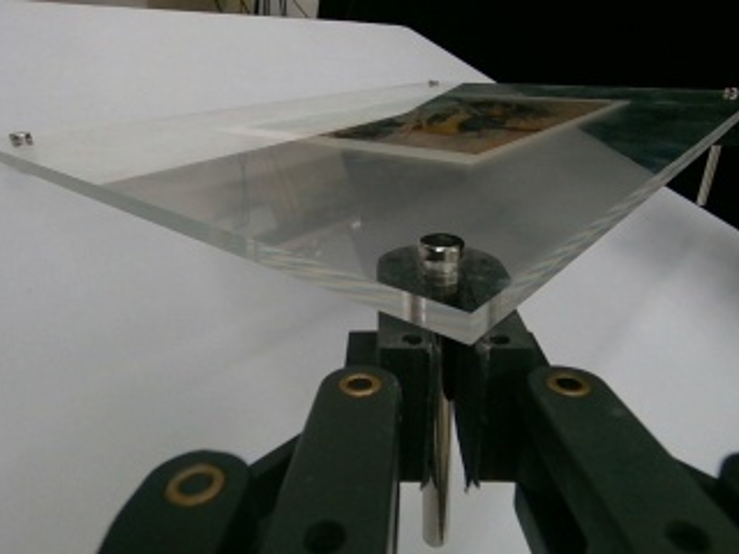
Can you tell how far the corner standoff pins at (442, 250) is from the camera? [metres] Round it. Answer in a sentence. Relative to the camera, the corner standoff pins at (442, 250) sits at a depth of 0.09 m.
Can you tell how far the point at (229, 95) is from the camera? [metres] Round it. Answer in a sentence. Relative to the camera, the point at (229, 95) sits at a depth of 0.32 m.
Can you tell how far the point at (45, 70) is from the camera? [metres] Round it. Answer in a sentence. Relative to the camera, the point at (45, 70) sits at a depth of 0.29 m.
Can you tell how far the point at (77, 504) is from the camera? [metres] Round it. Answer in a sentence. Relative to the camera, the point at (77, 504) sits at a depth of 0.13 m.
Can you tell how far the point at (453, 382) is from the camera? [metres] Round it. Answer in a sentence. Relative to the camera, the point at (453, 382) sits at a depth of 0.09 m.
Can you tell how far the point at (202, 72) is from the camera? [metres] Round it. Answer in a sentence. Relative to the camera, the point at (202, 72) sits at a depth of 0.34 m.
